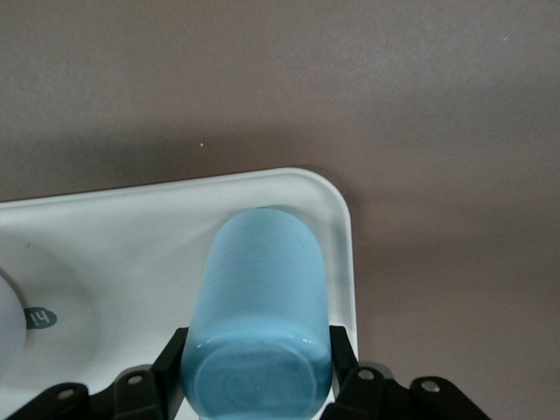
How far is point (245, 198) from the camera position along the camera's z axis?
0.636ft

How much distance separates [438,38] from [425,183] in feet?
0.247

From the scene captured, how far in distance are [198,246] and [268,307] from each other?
0.297 feet

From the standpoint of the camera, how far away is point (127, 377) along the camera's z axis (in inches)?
4.43

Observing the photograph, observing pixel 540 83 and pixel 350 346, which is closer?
pixel 350 346

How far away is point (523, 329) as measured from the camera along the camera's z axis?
0.228m

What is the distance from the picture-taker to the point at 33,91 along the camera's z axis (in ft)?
0.572

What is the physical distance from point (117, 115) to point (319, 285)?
0.137 m

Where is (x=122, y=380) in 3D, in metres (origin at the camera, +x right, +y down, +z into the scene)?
(-0.053, 0.055, 0.111)

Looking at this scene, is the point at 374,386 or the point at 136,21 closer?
the point at 374,386

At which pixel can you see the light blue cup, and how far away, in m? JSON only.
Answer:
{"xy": [261, 306], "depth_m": 0.125}

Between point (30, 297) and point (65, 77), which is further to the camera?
point (30, 297)

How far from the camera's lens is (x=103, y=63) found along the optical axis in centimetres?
17.1

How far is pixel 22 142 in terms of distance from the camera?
182mm

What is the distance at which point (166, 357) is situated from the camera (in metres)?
0.131

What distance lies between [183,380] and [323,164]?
0.126 m

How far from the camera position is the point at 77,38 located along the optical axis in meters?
0.167

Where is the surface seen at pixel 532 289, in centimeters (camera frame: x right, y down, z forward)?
(16.2, 4.9, 21.9)
